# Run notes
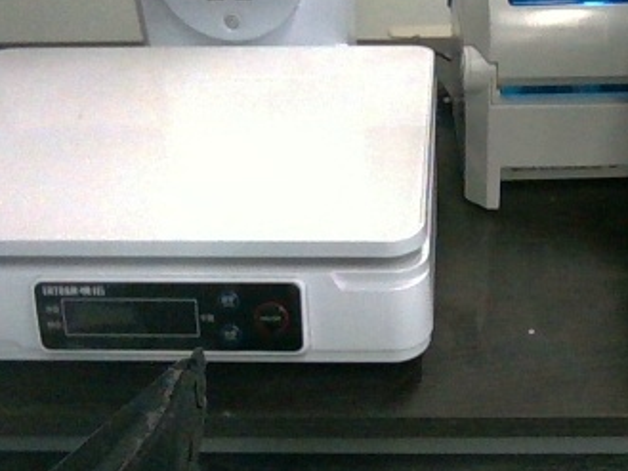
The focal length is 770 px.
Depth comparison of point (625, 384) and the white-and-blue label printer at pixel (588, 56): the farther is the white-and-blue label printer at pixel (588, 56).
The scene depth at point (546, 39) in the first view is 475 mm.
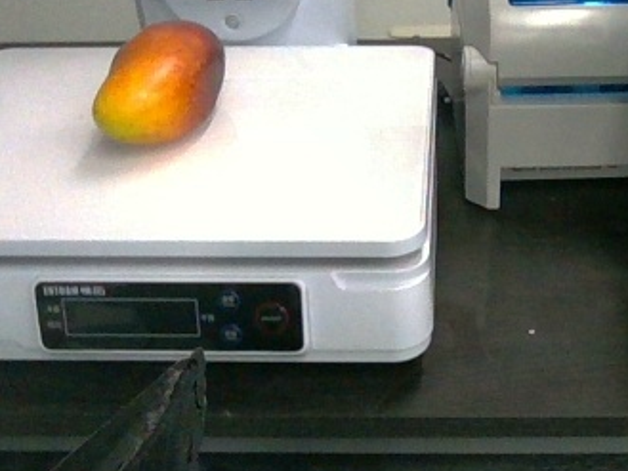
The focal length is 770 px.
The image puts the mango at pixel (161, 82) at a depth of 446 mm.
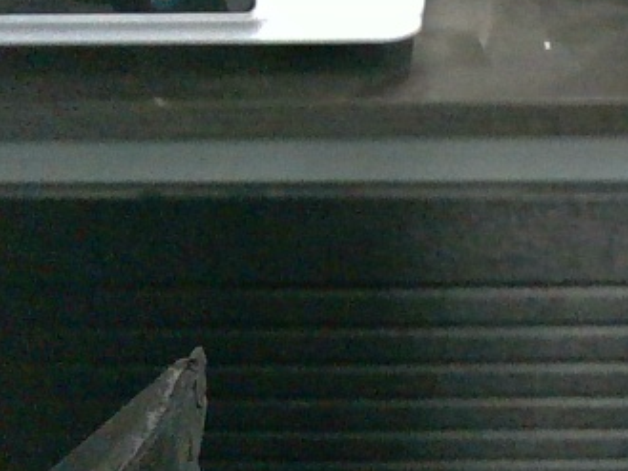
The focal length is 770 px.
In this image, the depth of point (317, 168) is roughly 318 mm.
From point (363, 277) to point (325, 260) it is 18 mm.
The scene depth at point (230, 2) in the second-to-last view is 665 mm.
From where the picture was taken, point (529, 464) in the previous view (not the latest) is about 396 mm away.
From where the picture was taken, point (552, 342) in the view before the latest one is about 420 mm away.
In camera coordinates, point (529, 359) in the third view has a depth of 349 mm.
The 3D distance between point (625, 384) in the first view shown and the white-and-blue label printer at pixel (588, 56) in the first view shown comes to 214 mm.
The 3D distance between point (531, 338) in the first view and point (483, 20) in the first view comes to 210 mm.
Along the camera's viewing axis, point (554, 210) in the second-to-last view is 540 mm out.
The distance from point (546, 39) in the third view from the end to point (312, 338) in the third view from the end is 247 mm.
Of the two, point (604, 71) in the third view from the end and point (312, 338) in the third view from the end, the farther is point (604, 71) in the third view from the end.
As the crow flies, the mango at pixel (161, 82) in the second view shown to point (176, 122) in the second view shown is 24 mm.
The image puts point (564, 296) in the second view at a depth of 454 mm.
